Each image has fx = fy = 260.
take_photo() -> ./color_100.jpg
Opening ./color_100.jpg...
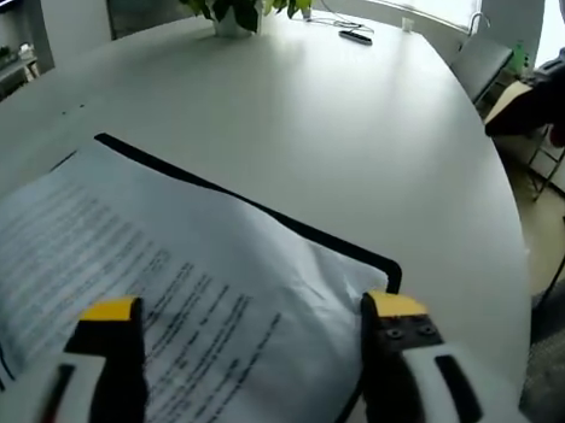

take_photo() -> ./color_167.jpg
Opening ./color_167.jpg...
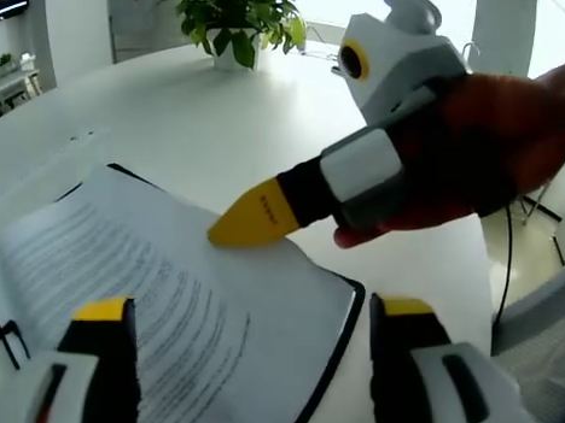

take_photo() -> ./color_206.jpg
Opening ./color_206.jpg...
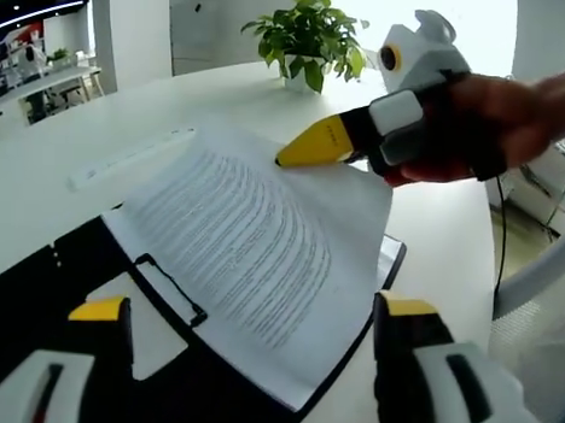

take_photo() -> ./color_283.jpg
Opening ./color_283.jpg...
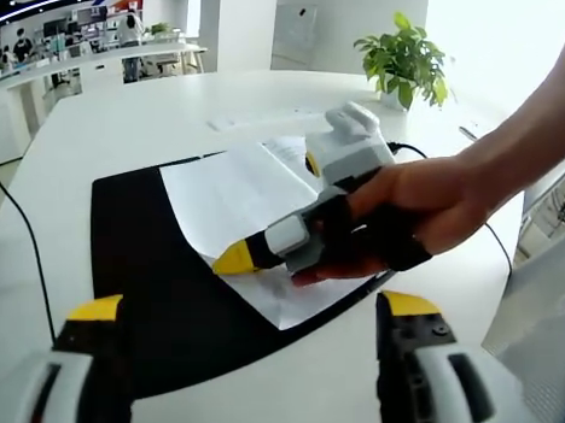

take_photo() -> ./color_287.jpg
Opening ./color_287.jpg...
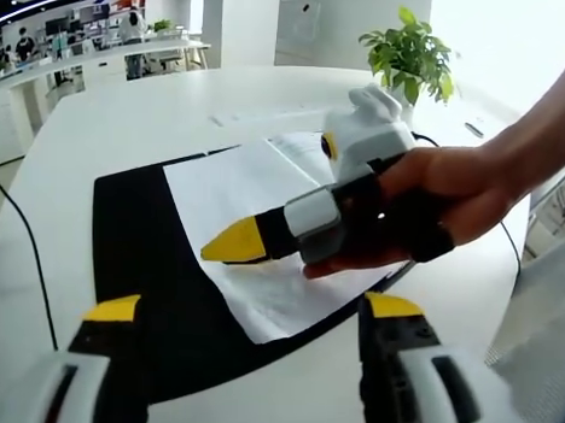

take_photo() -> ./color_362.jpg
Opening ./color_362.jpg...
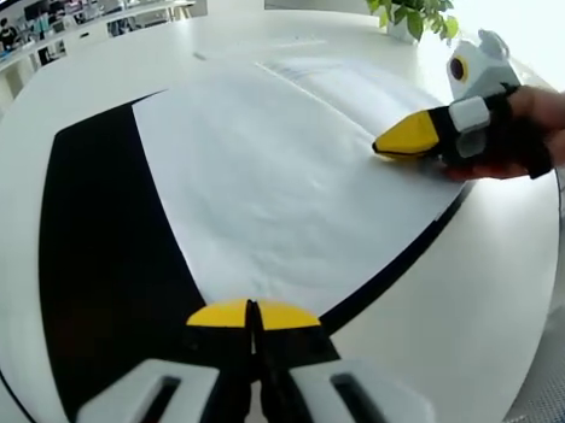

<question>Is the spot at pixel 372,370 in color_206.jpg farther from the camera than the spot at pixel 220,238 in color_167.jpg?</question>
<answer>yep</answer>
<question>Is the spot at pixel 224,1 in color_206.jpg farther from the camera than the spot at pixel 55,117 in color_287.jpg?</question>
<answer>yep</answer>
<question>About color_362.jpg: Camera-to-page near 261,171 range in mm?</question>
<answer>186 mm</answer>
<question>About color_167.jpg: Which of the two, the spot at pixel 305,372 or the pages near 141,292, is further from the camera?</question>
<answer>the pages near 141,292</answer>
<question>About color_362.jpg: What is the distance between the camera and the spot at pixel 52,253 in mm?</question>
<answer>123 mm</answer>
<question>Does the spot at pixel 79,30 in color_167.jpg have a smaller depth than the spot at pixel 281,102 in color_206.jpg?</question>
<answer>nope</answer>
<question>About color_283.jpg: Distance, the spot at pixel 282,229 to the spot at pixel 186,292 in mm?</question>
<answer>110 mm</answer>
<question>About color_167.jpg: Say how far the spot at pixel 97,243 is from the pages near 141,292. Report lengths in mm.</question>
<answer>69 mm</answer>
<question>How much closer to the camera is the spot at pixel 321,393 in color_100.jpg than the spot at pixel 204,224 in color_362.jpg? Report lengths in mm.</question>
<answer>61 mm</answer>
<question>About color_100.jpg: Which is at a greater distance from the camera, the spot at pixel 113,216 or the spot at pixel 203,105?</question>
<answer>the spot at pixel 203,105</answer>
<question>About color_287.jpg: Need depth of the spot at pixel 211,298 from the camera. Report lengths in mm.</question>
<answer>213 mm</answer>
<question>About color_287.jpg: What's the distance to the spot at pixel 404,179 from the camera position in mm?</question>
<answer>164 mm</answer>
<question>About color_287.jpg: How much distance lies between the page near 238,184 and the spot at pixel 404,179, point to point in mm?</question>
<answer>227 mm</answer>
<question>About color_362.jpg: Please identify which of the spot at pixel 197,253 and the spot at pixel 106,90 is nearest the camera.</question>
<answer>the spot at pixel 197,253</answer>
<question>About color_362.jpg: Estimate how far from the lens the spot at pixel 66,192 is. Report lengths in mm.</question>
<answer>159 mm</answer>
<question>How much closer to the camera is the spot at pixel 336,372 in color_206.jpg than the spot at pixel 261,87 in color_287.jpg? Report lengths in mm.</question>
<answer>569 mm</answer>
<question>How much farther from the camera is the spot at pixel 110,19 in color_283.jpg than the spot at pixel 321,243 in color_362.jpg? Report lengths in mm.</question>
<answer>2552 mm</answer>
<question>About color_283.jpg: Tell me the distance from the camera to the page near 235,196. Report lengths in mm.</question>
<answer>331 mm</answer>
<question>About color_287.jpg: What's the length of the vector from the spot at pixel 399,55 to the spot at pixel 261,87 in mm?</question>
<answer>509 mm</answer>
